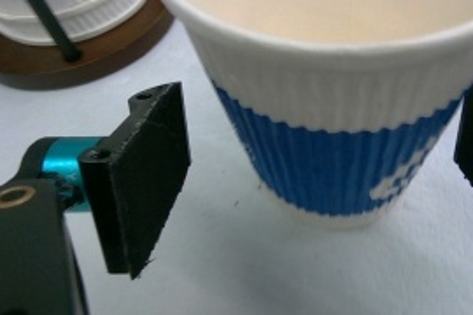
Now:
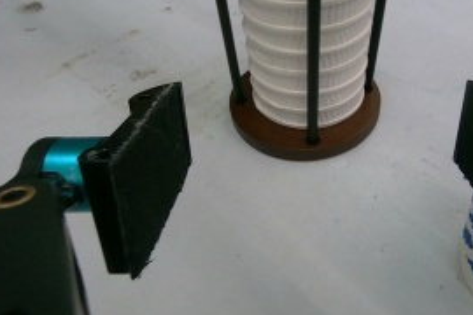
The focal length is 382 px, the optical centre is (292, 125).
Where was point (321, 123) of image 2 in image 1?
[82, 32]
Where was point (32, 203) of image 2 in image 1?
on the gripper
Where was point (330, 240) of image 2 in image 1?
hidden
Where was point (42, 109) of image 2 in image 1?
out of view
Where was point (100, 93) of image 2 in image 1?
out of view
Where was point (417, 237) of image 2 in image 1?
[211, 147]
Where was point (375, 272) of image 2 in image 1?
hidden
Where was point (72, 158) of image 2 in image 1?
on the gripper
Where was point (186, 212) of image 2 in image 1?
out of view
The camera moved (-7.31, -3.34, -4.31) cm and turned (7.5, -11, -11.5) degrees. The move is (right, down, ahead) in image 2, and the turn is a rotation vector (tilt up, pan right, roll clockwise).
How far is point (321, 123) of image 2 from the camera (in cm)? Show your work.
In image 1: (82, 32)
Lens distortion: small
Without the rotation = (82, 32) rotated by (-7.5, 11, 11.5) degrees = (188, 60)
Parallax in x = 188 − 321 = -133 px
Pixels from centre = 188 − 292 = -104 px
Depth = (focal length × move right − pixels from centre × move ahead) / parallax = (382 × (-7.31) − (-104) × (-4.31)) / (-133) = (-2792.42 − 448.24) / (-133) = -3240.66 / (-133) = 24.4 cm
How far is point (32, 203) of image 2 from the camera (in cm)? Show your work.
In image 1: it moves with the camera, so can't triangulate
Depth ≈ 6.2 cm
